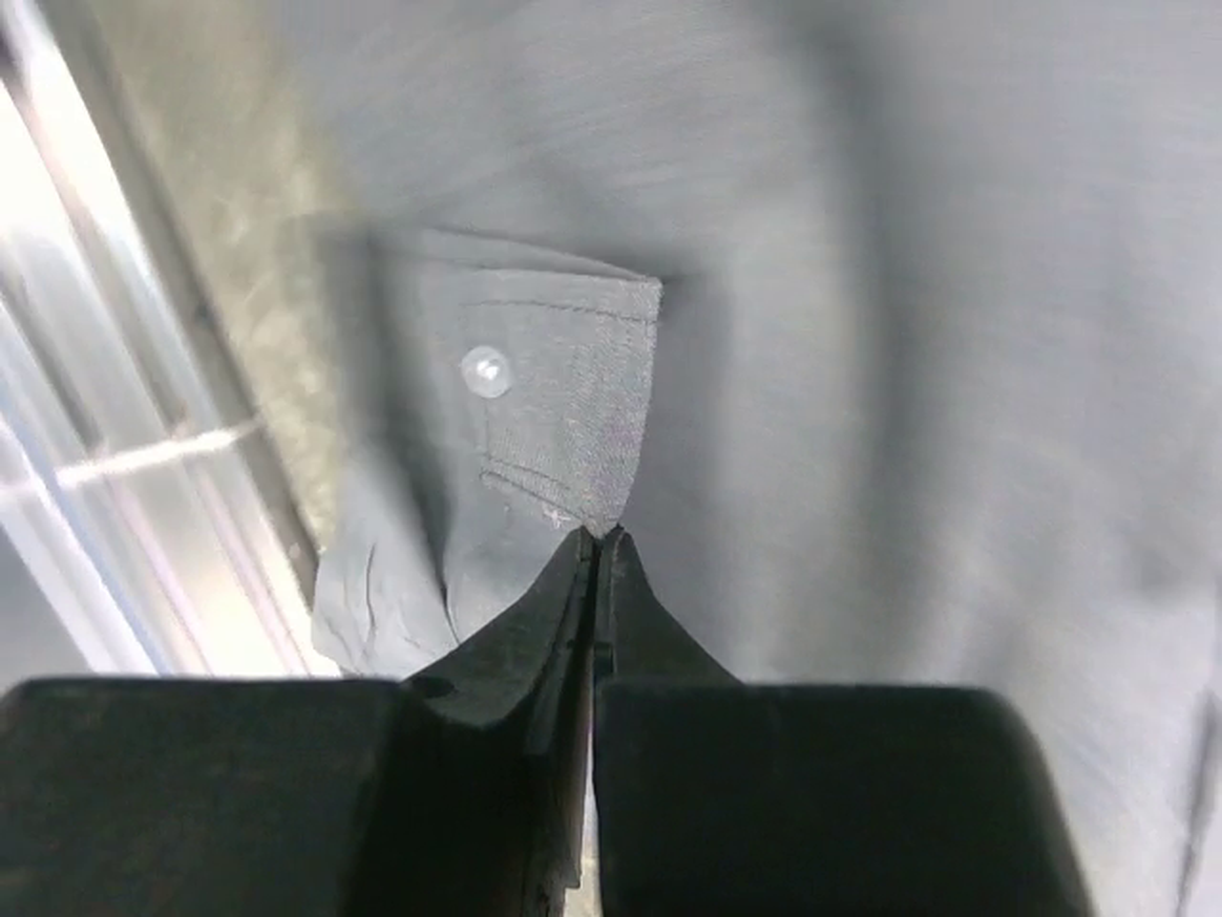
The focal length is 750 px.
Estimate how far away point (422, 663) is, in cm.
24.3
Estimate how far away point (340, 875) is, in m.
0.029
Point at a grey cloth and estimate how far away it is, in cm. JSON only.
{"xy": [927, 224], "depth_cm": 18.2}
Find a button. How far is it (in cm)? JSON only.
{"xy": [485, 367], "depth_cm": 20.5}
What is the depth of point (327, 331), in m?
0.207
